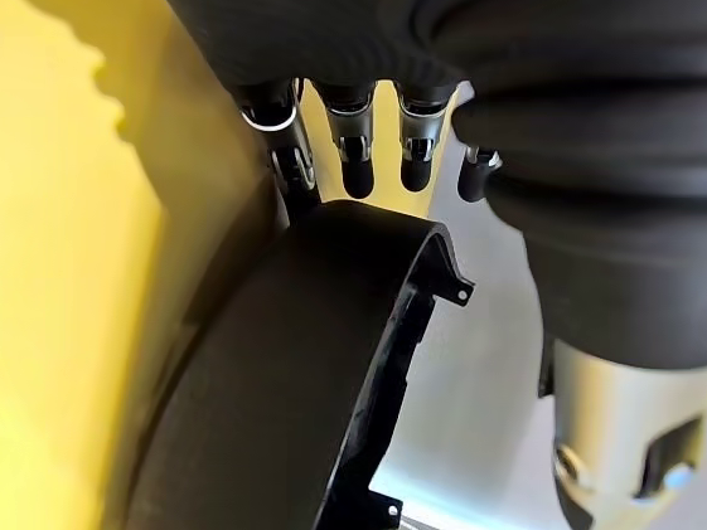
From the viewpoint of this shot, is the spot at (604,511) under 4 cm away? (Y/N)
N
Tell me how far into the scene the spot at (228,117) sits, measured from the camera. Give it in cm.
13.7 cm
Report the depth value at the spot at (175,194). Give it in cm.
12.5 cm
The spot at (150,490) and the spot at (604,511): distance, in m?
0.116 m
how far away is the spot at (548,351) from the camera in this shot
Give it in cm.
7.2 cm
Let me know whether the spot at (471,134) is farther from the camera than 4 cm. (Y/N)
Y
